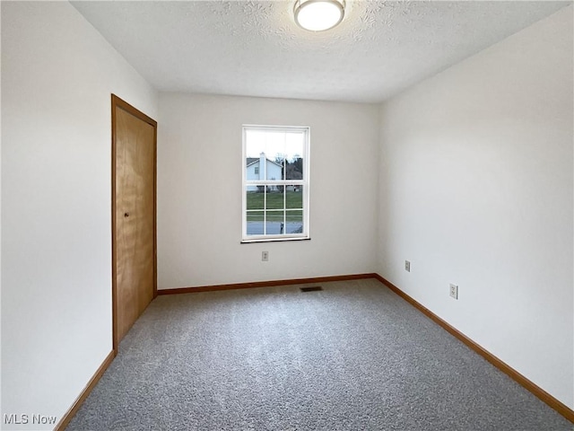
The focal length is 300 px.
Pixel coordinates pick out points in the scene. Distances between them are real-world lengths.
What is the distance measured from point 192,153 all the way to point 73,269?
81.2 inches

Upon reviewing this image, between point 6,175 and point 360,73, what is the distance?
2.71 m

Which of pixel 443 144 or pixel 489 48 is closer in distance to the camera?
pixel 489 48

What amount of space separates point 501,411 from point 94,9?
3399 mm

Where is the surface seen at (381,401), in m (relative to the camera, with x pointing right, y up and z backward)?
(0.59, -1.15, -1.87)

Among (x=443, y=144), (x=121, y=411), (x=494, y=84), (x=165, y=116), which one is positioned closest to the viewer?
(x=121, y=411)

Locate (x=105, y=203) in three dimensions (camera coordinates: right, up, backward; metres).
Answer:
(-1.32, 0.09, -2.19)

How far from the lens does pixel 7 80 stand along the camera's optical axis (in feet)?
4.20

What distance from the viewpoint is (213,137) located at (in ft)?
11.8

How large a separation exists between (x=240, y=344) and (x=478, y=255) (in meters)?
2.07

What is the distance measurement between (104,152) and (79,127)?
346mm

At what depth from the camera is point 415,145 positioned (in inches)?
128

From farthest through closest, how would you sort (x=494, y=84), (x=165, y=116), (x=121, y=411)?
(x=165, y=116) > (x=494, y=84) > (x=121, y=411)

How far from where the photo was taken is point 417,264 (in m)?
3.27

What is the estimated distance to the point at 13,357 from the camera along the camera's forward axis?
132cm

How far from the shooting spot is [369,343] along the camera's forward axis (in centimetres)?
254

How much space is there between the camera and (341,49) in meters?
2.33

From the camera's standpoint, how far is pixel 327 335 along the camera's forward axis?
268cm

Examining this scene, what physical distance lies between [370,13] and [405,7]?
20cm

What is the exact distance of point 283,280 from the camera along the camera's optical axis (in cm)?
395

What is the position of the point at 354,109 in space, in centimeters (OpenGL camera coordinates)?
(89, 138, -397)

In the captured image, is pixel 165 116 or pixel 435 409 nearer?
pixel 435 409
